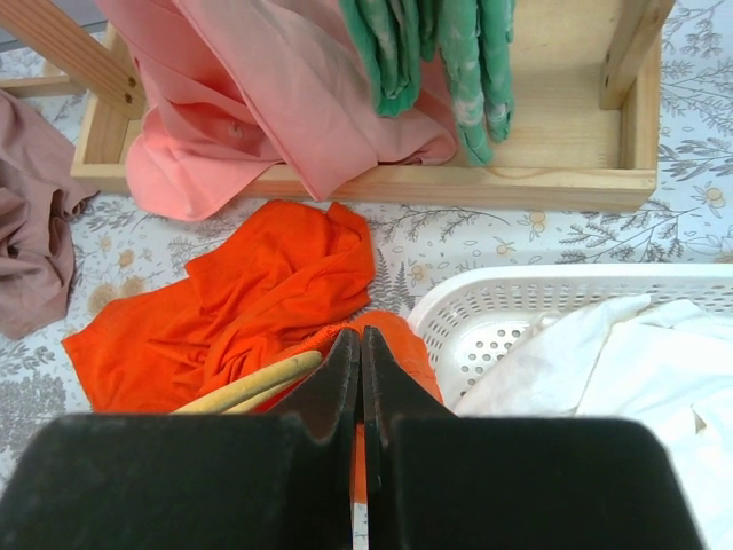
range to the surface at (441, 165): 16.1 in
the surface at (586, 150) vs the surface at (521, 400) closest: the surface at (521, 400)
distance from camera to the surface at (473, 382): 15.2 in
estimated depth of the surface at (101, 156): 20.0 in
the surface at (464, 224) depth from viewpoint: 16.4 in
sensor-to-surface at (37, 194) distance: 20.4 in
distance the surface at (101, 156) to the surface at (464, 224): 16.3 in
